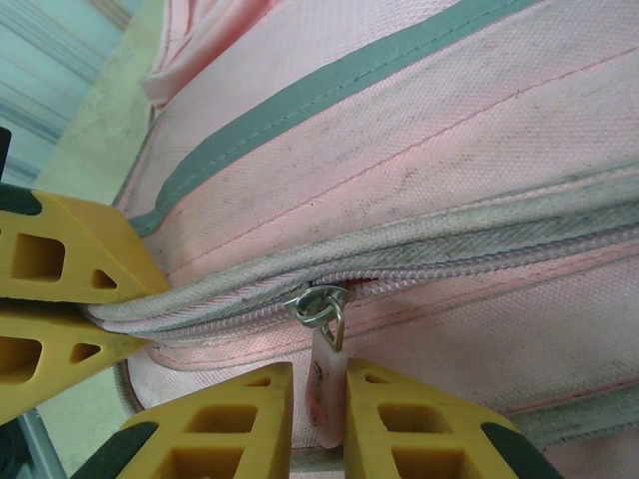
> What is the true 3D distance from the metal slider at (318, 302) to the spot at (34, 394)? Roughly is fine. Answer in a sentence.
The estimated distance from the spot at (34, 394) to the metal slider at (318, 302) is 74 mm.
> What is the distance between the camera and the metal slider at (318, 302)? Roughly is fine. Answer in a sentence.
The distance between the lens and the metal slider at (318, 302) is 84 mm.
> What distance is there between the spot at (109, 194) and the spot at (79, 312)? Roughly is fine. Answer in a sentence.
The spot at (109, 194) and the spot at (79, 312) sit about 379 mm from each other.
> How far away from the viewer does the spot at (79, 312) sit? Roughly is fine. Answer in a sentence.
The z-distance from the camera to the spot at (79, 312) is 104 mm.
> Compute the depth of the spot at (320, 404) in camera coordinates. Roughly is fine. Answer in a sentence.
The camera sees the spot at (320, 404) at a depth of 81 mm.
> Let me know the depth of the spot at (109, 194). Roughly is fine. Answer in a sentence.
The camera is separated from the spot at (109, 194) by 437 mm.
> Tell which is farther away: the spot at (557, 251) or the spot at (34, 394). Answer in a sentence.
Between the spot at (34, 394) and the spot at (557, 251), the one that lies farther from the camera is the spot at (34, 394).
